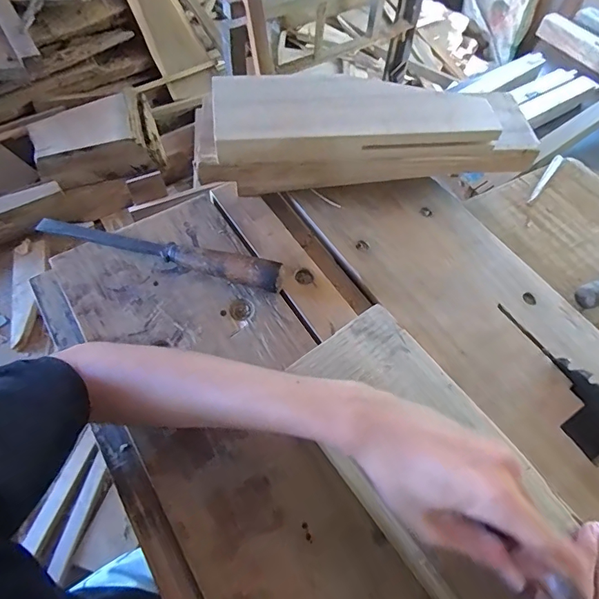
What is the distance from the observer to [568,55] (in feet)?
2.931

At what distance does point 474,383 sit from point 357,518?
0.184m

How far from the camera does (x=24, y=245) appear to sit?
1.532 m

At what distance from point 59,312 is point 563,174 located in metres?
0.723

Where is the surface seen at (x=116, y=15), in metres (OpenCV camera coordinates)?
(-0.743, -1.151, 1.768)

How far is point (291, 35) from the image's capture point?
81.91 inches

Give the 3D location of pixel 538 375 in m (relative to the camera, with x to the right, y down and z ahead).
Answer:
(0.255, 0.081, 0.466)

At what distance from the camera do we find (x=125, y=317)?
47.3cm

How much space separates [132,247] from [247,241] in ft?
0.444

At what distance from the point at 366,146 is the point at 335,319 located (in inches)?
7.83

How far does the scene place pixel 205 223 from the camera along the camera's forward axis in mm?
544

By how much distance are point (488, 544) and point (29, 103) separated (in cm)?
200.2

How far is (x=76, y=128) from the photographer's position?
5.162 ft

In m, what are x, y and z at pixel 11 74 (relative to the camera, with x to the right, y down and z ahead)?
(-1.057, -0.827, 1.600)

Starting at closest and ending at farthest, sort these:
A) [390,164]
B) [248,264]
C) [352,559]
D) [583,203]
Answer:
[352,559]
[248,264]
[390,164]
[583,203]

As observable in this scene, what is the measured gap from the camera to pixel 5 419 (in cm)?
29.6

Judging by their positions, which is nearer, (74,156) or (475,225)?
(475,225)

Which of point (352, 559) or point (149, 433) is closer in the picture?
point (352, 559)

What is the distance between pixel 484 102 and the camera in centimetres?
53.7

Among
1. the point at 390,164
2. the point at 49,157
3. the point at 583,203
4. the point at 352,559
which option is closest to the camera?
the point at 352,559

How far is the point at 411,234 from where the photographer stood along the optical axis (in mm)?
556

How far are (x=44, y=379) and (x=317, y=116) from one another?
1.261ft

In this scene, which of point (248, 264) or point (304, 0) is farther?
point (304, 0)
